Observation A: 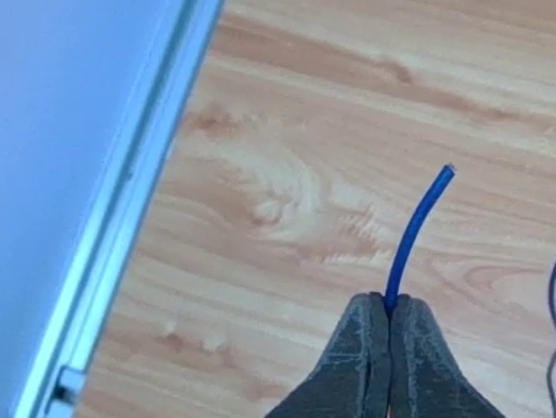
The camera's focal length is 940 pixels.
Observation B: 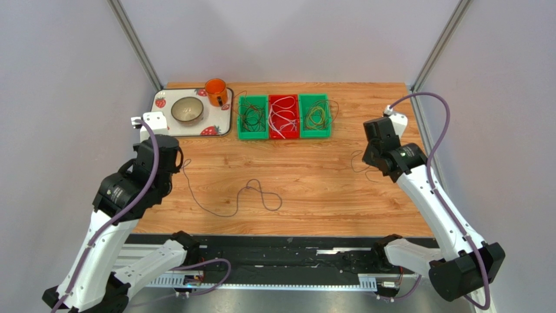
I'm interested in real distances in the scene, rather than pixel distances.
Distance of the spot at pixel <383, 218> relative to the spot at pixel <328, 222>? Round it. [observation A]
1 inch
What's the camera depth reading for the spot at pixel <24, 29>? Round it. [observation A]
19 inches
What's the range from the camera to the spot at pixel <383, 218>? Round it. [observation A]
19 inches
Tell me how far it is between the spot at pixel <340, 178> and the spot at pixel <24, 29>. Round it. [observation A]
7 inches
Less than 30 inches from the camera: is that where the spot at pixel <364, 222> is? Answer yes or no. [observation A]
yes
